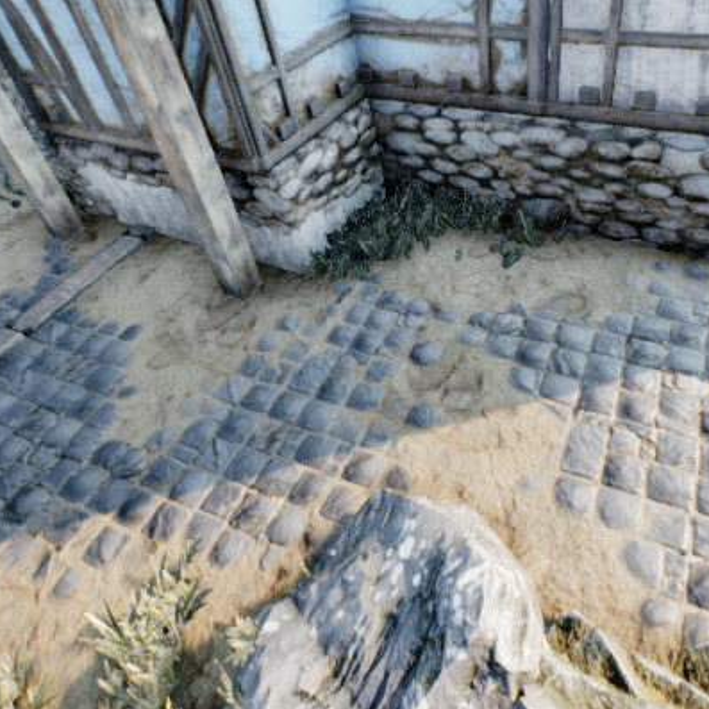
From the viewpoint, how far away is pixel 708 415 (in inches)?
137

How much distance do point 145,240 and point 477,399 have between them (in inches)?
159

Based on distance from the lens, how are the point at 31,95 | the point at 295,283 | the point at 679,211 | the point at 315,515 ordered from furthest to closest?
the point at 31,95
the point at 295,283
the point at 679,211
the point at 315,515

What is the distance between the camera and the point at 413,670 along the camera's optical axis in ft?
7.93

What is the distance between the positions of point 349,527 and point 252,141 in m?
2.95

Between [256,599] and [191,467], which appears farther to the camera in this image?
[191,467]

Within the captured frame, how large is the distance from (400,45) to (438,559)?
13.8 feet

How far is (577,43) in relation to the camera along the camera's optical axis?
3.90m

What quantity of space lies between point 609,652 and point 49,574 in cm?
311

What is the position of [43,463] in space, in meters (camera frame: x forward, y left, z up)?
(4.34, 2.12, -0.71)

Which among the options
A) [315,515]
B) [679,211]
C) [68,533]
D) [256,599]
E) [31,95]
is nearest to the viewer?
[256,599]

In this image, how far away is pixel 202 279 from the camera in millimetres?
5479

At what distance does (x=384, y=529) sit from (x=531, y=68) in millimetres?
3600

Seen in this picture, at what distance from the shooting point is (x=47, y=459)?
4353 mm

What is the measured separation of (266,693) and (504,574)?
1098mm

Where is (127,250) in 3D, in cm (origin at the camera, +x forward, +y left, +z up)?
(598, 227, 109)

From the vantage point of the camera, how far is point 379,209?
17.4ft

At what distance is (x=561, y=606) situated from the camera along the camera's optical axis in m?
2.98

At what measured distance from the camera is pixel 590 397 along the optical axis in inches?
147

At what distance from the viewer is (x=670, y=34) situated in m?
3.52

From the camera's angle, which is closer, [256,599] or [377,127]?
[256,599]

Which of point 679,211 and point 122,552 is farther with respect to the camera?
point 679,211

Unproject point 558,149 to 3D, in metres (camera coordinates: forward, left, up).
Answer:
(4.41, -1.69, 1.71)
